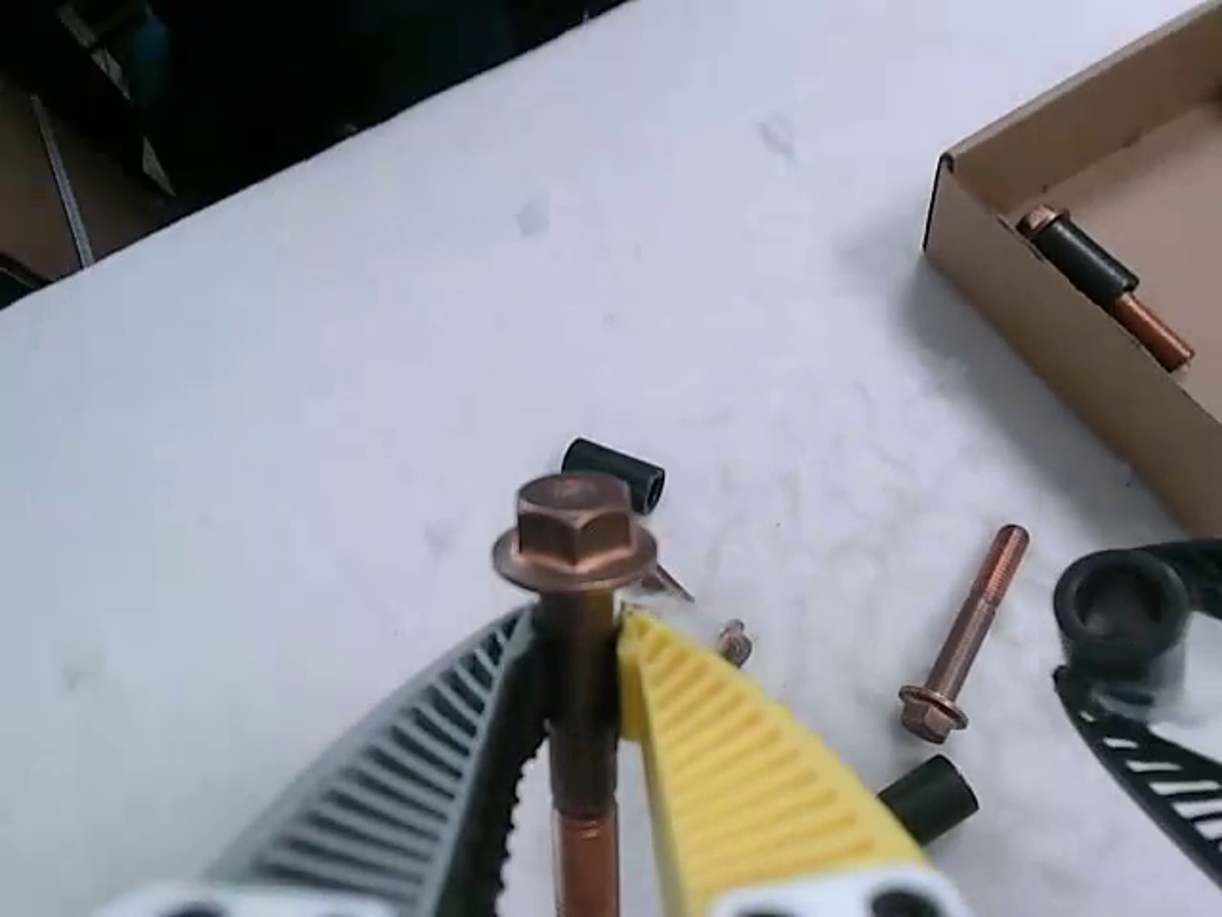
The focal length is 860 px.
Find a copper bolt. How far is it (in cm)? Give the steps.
Location: (930, 715)
Edges: (923, 738), (985, 556)
Size in pixels = √((985 − 923)² + (738 − 556)²) = 192 px
Real size ≈ 6.4 cm
Distance from the camera = focal length × real size / size in pixels = 860 × 6.4 / 192 = 28.7 cm
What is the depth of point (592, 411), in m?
0.346
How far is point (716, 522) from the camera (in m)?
0.318
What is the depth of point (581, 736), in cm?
11.9
